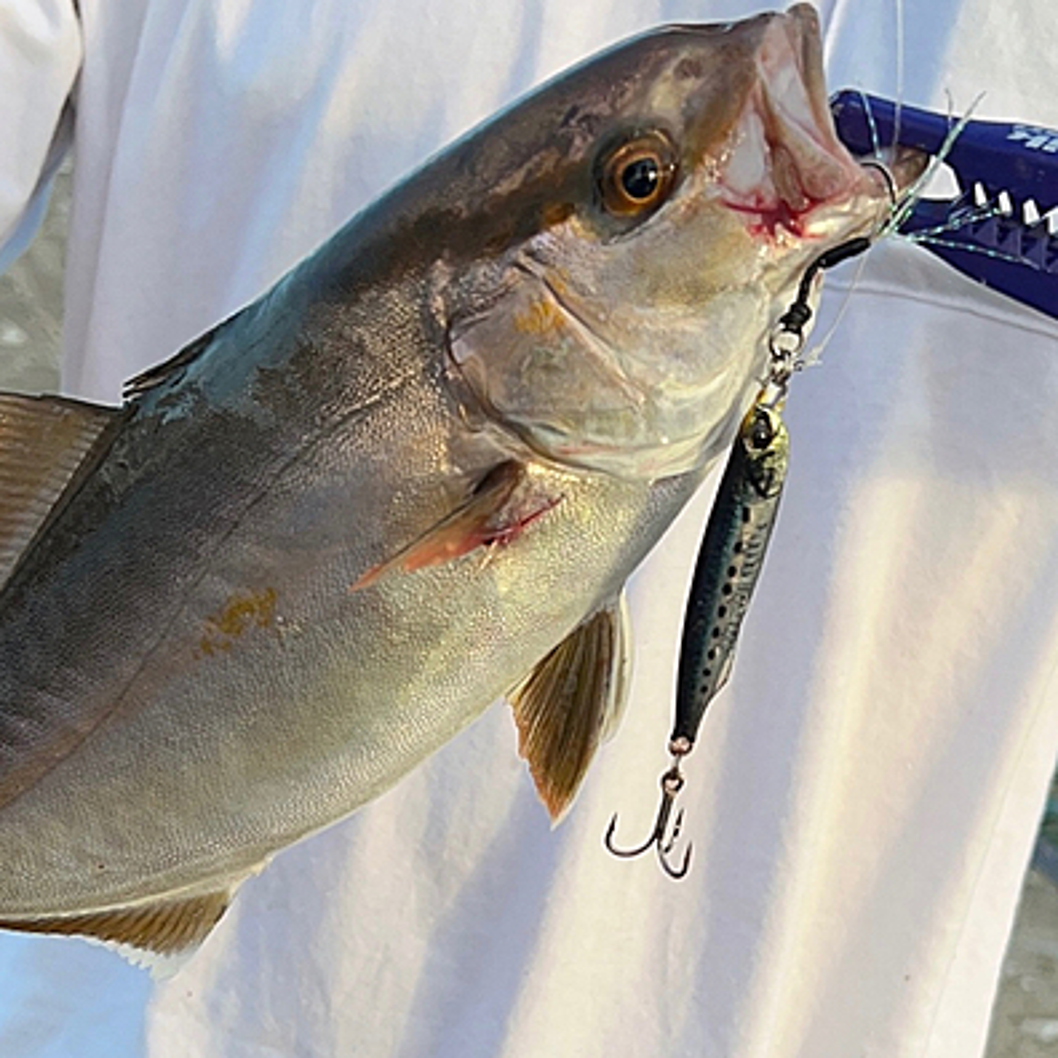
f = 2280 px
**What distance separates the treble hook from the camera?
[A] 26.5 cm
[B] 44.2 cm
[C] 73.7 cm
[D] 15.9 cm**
[B] 44.2 cm

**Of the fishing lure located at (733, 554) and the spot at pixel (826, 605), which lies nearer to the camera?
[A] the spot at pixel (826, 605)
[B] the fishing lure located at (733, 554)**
[B] the fishing lure located at (733, 554)

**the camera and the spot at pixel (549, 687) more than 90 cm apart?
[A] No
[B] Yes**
[A] No

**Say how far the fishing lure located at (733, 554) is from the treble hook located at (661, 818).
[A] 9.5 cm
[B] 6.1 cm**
[B] 6.1 cm

